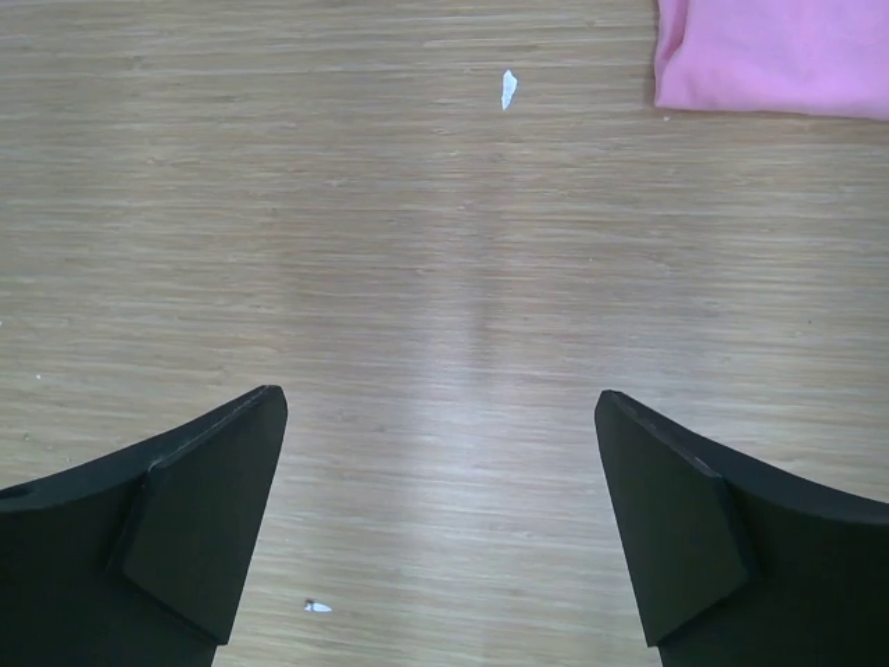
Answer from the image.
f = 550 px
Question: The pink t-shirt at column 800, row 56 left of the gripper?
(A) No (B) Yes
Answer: (A)

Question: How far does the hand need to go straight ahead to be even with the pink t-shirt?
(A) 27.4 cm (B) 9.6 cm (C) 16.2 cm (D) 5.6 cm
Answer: (A)

